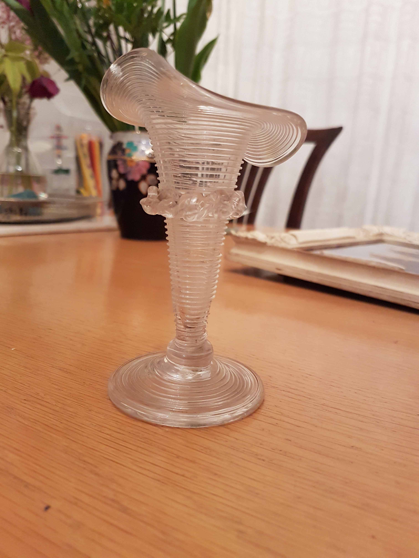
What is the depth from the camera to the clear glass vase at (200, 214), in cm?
19.3
